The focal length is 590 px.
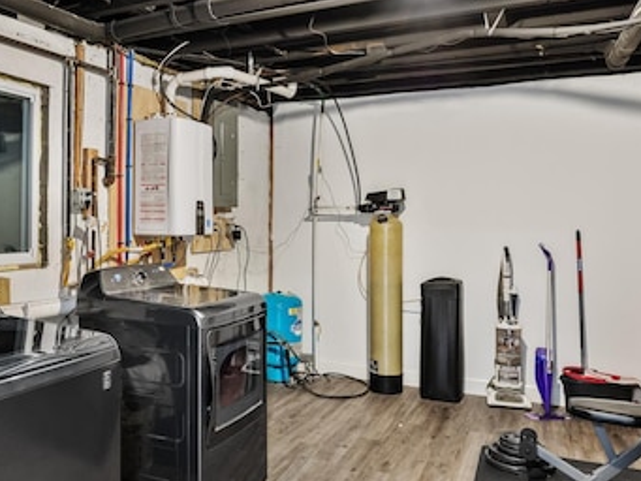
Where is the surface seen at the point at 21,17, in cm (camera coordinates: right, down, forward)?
(-162, -121, 298)

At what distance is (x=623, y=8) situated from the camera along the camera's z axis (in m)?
3.56

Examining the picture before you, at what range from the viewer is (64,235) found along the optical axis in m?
3.27

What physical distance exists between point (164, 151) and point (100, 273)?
1176 mm

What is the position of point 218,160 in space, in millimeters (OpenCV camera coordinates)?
(-836, -650, 4711)

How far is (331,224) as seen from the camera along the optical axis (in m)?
5.55

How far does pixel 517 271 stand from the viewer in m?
5.06

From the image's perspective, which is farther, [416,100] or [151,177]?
[416,100]

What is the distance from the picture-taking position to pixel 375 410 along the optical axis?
181 inches

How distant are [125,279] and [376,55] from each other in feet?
7.21

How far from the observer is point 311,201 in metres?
5.59

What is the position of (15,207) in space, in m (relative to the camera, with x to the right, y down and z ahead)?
(-1.73, -0.19, 3.12)

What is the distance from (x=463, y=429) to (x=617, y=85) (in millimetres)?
2813

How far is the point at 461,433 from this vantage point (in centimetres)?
421

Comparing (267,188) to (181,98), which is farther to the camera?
(267,188)

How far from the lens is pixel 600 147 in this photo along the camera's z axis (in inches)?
191

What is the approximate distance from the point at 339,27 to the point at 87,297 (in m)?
2.11

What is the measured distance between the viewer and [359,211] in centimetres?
530

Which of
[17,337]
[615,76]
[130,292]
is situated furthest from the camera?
[615,76]

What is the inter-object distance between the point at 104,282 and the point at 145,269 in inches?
15.2

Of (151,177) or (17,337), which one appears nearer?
(17,337)

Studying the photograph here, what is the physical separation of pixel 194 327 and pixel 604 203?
3593mm

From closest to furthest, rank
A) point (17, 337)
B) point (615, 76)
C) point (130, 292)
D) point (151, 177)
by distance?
point (17, 337)
point (130, 292)
point (151, 177)
point (615, 76)
